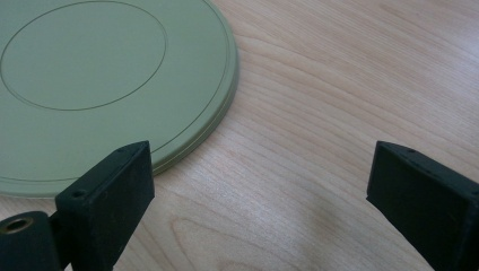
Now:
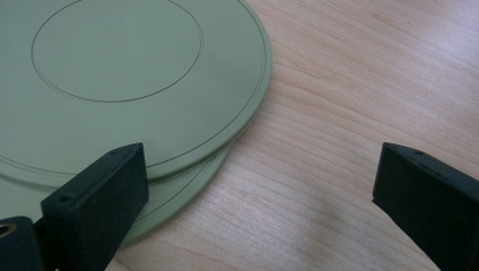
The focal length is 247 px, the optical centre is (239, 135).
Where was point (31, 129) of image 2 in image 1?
[57, 84]
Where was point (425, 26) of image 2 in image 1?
[434, 18]
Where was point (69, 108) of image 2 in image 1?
[88, 70]
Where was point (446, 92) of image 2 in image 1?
[446, 80]
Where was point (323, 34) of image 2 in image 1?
[326, 21]
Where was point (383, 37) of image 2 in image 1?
[387, 27]
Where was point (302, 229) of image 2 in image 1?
[280, 189]
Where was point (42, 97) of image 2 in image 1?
[68, 60]
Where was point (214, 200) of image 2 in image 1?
[203, 156]
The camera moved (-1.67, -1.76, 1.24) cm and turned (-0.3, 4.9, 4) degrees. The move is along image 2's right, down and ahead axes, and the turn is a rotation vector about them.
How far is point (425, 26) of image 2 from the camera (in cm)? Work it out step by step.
Same point in image 1: (434, 18)
Lens distortion: small
Corrected for the turn = (434, 18) rotated by (0.3, -4.9, -4) degrees = (394, 11)
Disparity in x = 394 - 425 = -31 px
Pixels from centre = 394 - 239 = 155 px
Depth = (focal length · move right - pixels from centre · move ahead) / disparity = (247 · (-1.67) - 155 · 1.24) / (-31) = (-412.49 - 192.2) / (-31) = -604.69 / (-31) = 19.5 cm
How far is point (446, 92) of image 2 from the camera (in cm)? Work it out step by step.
Same point in image 1: (446, 80)
Lens distortion: small
Corrected for the turn = (446, 80) rotated by (0.3, -4.9, -4) degrees = (409, 69)
Disparity in x = 409 - 446 = -37 px
Pixels from centre = 409 - 239 = 170 px
Depth = (focal length · move right - pixels from centre · move ahead) / disparity = (247 · (-1.67) - 170 · 1.24) / (-37) = (-412.49 - 210.8) / (-37) = -623.29 / (-37) = 16.8 cm
